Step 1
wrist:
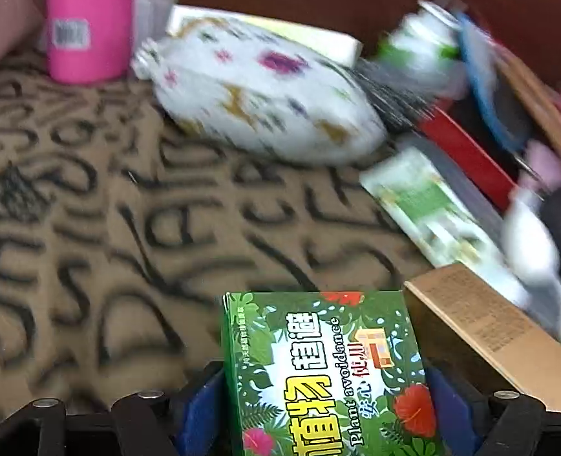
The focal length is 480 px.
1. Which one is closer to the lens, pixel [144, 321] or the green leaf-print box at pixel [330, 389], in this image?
the green leaf-print box at pixel [330, 389]
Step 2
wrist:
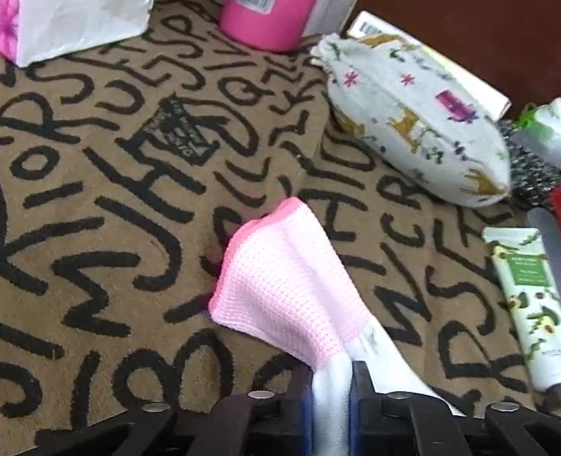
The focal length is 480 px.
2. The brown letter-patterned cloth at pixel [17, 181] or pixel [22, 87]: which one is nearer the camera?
the brown letter-patterned cloth at pixel [17, 181]
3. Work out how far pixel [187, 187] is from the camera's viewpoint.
8.4 inches
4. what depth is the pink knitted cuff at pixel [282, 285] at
5.8 inches
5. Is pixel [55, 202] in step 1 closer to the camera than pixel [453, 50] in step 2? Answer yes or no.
yes
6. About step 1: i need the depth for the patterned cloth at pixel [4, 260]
7.2 inches
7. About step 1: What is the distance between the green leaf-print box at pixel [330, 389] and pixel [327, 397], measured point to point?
0.1 inches
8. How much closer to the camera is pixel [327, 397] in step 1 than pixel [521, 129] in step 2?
6.8 inches
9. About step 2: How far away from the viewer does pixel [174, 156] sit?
8.9 inches
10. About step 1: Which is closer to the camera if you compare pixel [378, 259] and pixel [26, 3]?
pixel [378, 259]
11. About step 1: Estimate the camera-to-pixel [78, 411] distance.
5.7 inches
